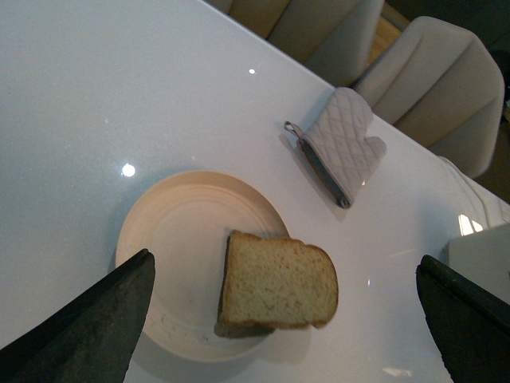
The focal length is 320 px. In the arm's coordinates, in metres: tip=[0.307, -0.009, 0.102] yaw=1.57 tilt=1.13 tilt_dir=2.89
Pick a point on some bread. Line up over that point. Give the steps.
Bread: pixel (276, 281)
Spot straight below the gripper: (124, 344)
Gap right in the image ≈ 0.145 m
Gap up in the image ≈ 0.072 m
Image right, in the arm's axes = (cos(yaw), sin(yaw)) = (cos(1.57), sin(1.57)) = (0.001, 1.000)
Image up, in the arm's axes = (-sin(yaw), cos(yaw)) = (-1.000, 0.001)
Move = gap right × image right + gap up × image up = 0.145 × (0.001, 1.000) + 0.072 × (-1.000, 0.001) = (-0.072, 0.145) m
New position = tip + move = (0.307, -0.009) + (-0.072, 0.145) = (0.235, 0.136) m
Distance to move = √((-0.072)² + 0.145²) = 0.162 m
Already lined up (within 0.02 m)? 0.162 ≥ 0.02, so no
